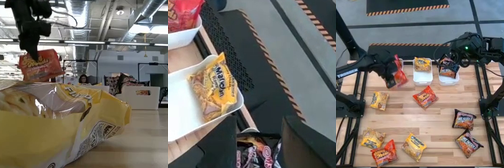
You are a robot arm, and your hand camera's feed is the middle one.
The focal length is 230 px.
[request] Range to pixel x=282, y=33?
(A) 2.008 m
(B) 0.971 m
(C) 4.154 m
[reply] A
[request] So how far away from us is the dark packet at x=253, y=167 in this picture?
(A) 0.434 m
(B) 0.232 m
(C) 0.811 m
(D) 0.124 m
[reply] A
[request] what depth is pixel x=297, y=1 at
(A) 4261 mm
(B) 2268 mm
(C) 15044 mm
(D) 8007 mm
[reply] B
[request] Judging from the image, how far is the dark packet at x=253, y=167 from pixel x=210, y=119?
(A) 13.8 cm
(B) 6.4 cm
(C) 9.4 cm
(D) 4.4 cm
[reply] A
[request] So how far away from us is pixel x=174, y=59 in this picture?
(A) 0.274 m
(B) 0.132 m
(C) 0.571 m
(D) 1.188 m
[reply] C
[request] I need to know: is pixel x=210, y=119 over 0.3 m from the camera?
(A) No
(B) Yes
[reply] B
